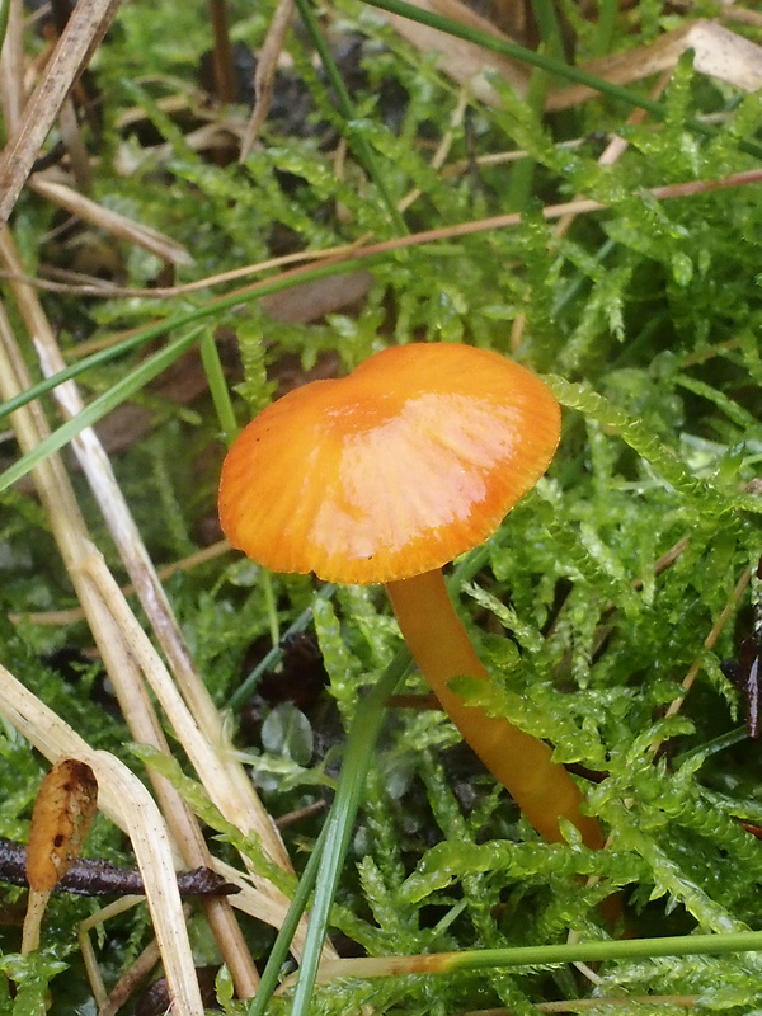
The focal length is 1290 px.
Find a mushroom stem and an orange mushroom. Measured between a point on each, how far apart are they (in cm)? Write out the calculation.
Mushroom stem: at (478, 724), depth ≈ 8.4 cm
Orange mushroom: at (407, 514), depth ≈ 7.2 cm
Offset across the image ≈ 1.4 cm
Depth offset = 8.4 - 7.2 = 1.2 cm
Distance = √(offset across the image² + depth offset²) = √(1.4² + 1.2²) = 1.8 cm
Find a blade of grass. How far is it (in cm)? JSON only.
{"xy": [219, 386], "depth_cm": 10.6}
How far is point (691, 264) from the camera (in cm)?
10.5
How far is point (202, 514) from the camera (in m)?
0.120
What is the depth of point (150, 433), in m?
0.123
